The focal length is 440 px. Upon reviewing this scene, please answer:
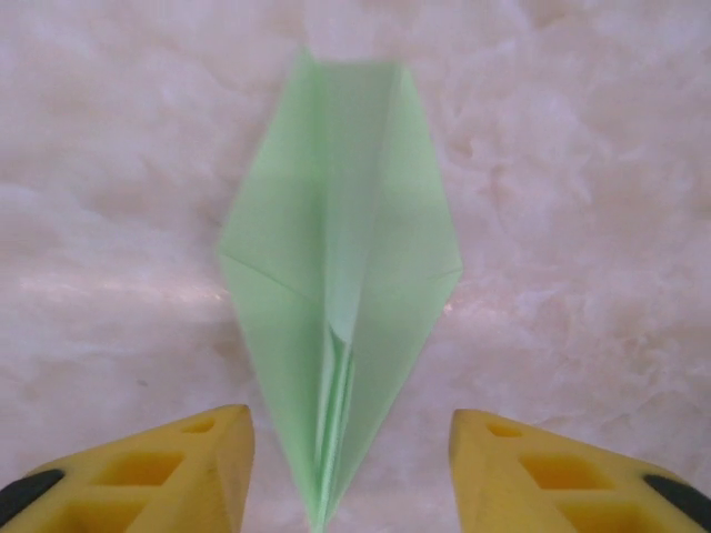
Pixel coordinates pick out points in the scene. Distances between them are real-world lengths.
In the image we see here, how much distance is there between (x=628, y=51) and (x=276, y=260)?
8.41 inches

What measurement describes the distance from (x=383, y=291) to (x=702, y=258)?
0.601 ft

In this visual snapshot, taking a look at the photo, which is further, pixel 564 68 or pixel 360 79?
pixel 564 68

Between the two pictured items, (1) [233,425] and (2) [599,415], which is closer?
(1) [233,425]

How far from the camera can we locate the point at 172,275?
0.184 metres

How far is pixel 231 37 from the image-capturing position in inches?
7.41

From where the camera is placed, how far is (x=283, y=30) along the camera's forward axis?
0.192m

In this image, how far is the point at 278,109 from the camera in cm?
19.2

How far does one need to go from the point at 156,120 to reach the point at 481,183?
15.0cm

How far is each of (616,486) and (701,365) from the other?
0.237m

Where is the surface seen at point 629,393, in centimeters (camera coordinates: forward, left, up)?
(22.9, -14.9, -6.5)

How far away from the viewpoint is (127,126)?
180mm

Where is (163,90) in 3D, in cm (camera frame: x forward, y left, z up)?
(18.3, 7.8, 7.6)

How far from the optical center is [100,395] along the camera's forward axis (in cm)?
17.9

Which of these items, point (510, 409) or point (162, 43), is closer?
point (162, 43)

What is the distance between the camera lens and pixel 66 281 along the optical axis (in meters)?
0.176

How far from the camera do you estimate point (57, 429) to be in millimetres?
176
